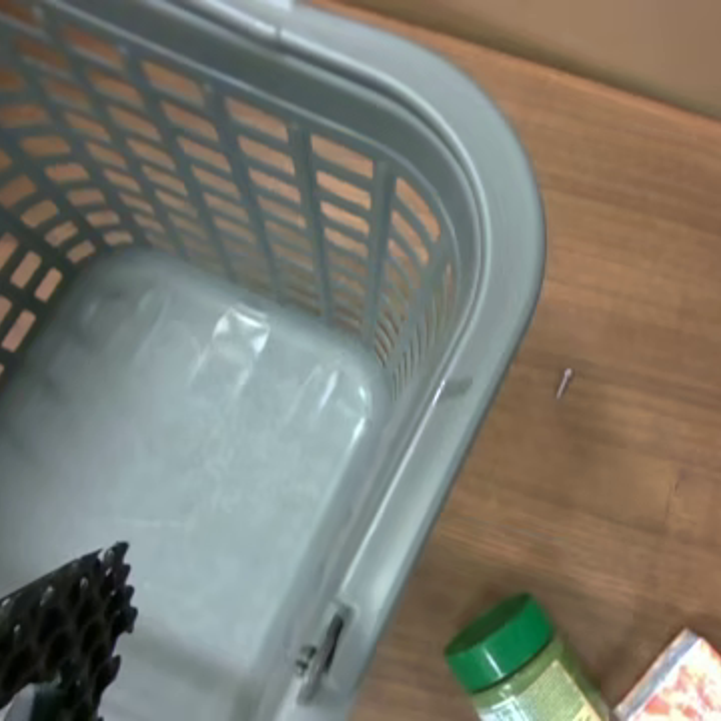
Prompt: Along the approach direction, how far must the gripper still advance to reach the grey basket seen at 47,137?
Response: 27.3 centimetres.

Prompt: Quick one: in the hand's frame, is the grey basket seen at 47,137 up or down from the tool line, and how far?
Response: Up 3.1 centimetres.

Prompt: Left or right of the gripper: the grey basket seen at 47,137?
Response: Left.

